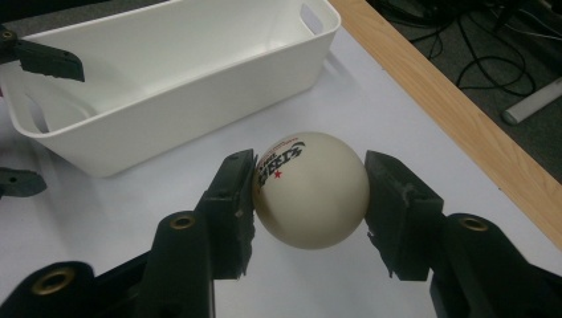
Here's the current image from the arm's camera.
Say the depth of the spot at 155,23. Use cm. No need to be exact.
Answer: The range from the camera to the spot at 155,23 is 27 cm.
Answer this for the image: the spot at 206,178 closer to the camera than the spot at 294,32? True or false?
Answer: True
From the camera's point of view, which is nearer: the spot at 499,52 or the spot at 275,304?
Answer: Looking at the spot at 499,52 and the spot at 275,304, the camera sits closer to the spot at 275,304.
